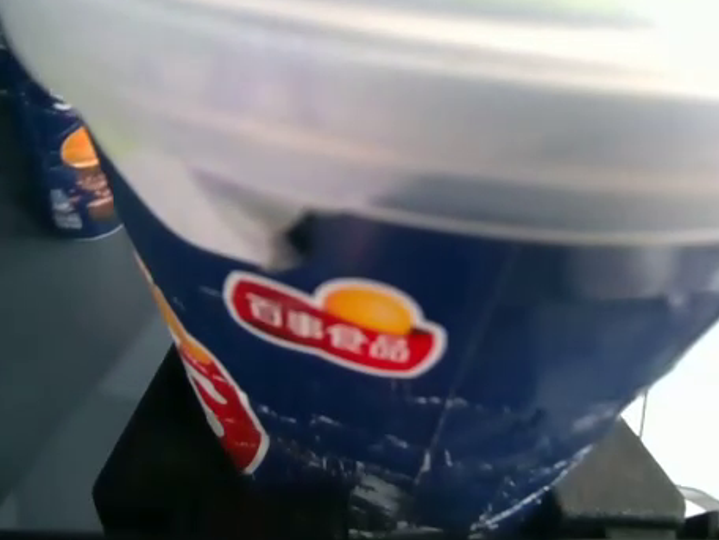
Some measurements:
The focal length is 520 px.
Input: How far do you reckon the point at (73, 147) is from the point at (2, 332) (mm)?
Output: Around 122 mm.
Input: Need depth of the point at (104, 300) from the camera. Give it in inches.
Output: Around 13.1 in.
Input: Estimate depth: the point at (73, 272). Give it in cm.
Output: Around 33.8 cm.
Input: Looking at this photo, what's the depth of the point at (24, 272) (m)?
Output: Around 0.329 m.
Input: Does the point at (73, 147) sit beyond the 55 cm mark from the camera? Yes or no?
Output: No.
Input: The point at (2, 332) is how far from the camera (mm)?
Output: Around 301 mm.
